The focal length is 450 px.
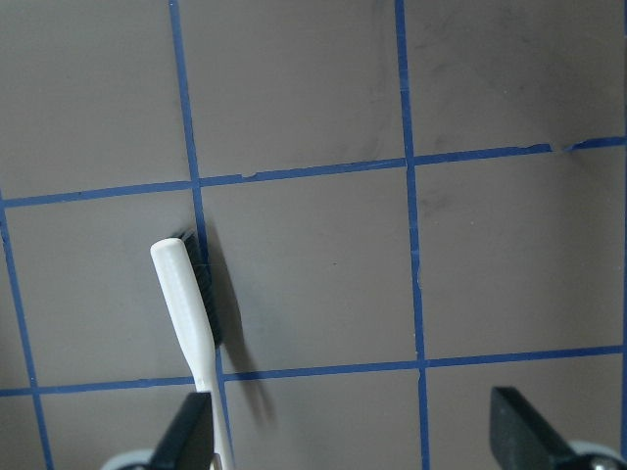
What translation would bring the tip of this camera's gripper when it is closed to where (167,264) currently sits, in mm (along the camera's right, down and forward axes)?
(-171, -25, 317)

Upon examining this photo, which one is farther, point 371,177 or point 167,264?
point 371,177

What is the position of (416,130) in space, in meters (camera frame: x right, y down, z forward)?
(0.107, -0.111, 0.497)

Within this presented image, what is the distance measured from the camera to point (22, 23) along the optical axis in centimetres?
49.8

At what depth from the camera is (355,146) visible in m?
0.503

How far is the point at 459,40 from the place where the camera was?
48.1 centimetres

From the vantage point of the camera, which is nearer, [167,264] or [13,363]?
[167,264]

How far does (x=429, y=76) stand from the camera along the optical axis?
48.8cm

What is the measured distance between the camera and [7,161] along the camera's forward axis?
0.522 metres

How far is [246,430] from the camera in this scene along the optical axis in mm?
562

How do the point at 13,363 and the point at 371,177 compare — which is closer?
the point at 371,177

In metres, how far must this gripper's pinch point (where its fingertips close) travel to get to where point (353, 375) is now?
0.402

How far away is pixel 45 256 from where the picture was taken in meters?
0.540

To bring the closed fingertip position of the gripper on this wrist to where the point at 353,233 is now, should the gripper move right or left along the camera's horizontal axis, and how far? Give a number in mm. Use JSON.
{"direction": "right", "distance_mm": 28}

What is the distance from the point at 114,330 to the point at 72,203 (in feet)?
0.525

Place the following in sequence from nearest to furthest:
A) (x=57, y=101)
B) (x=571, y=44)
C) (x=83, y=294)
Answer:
(x=571, y=44) < (x=57, y=101) < (x=83, y=294)

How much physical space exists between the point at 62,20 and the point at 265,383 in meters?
0.475

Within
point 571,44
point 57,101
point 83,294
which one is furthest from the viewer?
point 83,294

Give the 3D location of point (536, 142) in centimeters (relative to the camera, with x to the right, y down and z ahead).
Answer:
(23.7, -9.8, 49.3)

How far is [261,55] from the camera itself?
49.2 cm

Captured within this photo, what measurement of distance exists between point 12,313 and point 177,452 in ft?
1.849

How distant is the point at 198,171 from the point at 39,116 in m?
0.191

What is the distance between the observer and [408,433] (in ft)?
1.810

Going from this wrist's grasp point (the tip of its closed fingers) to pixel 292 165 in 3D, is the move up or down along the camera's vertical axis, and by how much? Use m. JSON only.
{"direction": "up", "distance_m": 0.134}

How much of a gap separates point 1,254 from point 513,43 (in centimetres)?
63.4

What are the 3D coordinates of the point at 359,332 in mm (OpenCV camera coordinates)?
(47, 119, 536)

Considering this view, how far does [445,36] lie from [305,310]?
34.1cm
